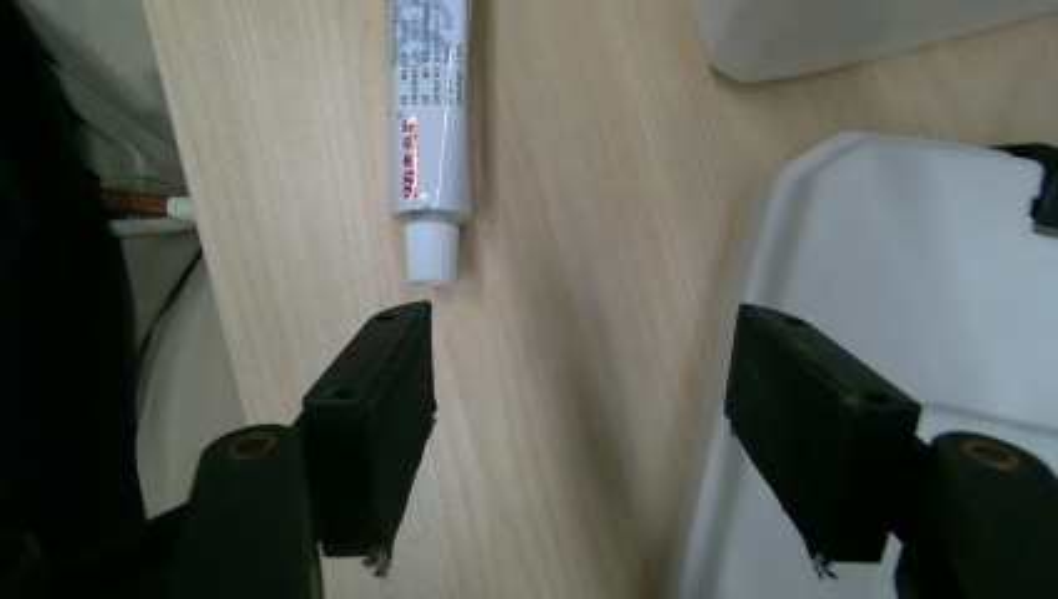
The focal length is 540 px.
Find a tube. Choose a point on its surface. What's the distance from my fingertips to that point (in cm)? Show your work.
Where the fingertips would meet: pixel (571, 330), depth ≈ 11.2 cm
Tube: pixel (430, 113), depth ≈ 14.4 cm
Ahead = object depth - fingertip depth = 14.4 - 11.2 = 3.2 cm
Right of the fingertips ≈ -3.5 cm
Down from the fingertips ≈ -5.6 cm
Straight-line distance = √(ahead² + right² + down²) = √(3.2² + (-3.5)² + (-5.6)²) = 7.3 cm
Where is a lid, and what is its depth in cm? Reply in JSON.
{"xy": [922, 273], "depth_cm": 12.8}
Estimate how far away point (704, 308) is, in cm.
15.6
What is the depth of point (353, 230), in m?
0.163
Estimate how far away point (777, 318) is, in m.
0.090
